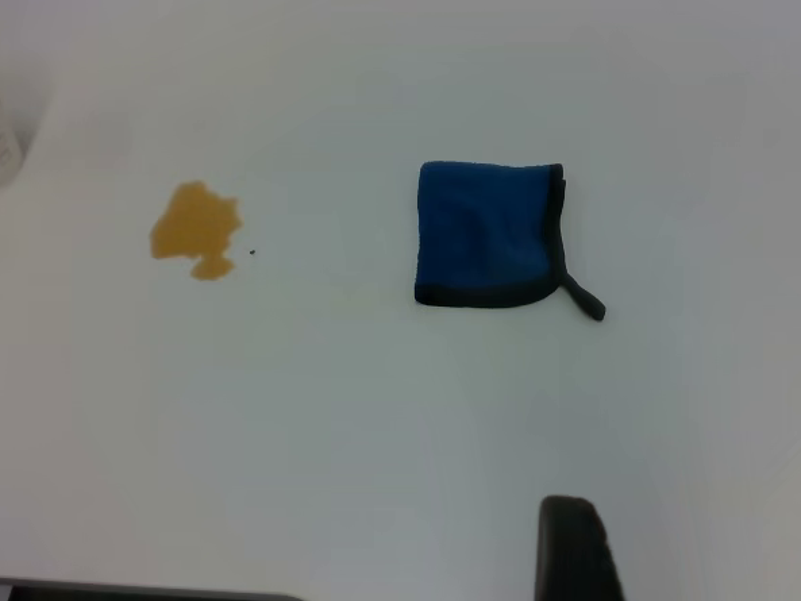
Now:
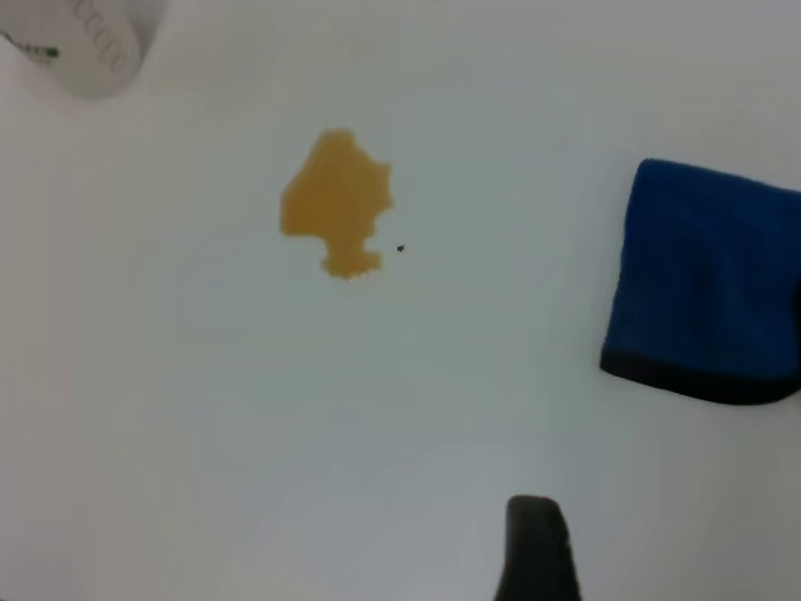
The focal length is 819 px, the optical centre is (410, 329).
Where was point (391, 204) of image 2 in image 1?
[240, 225]
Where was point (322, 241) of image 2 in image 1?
[187, 257]
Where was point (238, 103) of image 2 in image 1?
[107, 176]
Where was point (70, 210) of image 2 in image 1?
out of view
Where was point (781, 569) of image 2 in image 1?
[566, 403]
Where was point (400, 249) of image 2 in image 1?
[252, 253]
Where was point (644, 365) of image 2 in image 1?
[446, 291]
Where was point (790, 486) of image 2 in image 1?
[562, 349]
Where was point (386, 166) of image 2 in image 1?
[234, 200]
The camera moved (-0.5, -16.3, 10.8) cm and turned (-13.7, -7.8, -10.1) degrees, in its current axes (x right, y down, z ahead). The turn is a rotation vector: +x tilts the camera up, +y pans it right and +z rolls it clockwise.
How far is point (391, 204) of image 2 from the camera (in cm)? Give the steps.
Match in image 1: (240, 225)
Lens distortion: small
Without the rotation = (240, 225) rotated by (13.7, 7.8, 10.1) degrees = (386, 0)
Shift in y = 0 − 204 = -204 px
Pixels from centre = 0 − 329 = -329 px
Depth = (focal length × move down − pixels from centre × move ahead) ÷ shift = (819 × (-16.3) − (-329) × 10.8) ÷ (-204) = (-13349.7 − (-3553.2)) ÷ (-204) = -9796.5 ÷ (-204) = 48.0 cm
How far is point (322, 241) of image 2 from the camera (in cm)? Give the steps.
Match in image 1: (187, 257)
Lens distortion: small
Without the rotation = (187, 257) rotated by (13.7, 7.8, 10.1) degrees = (328, 27)
Shift in y = 27 − 241 = -214 px
Pixels from centre = 27 − 329 = -302 px
Depth = (focal length × move down − pixels from centre × move ahead) ÷ shift = (819 × (-16.3) − (-302) × 10.8) ÷ (-214) = (-13349.7 − (-3261.6)) ÷ (-214) = -10088.1 ÷ (-214) = 47.1 cm
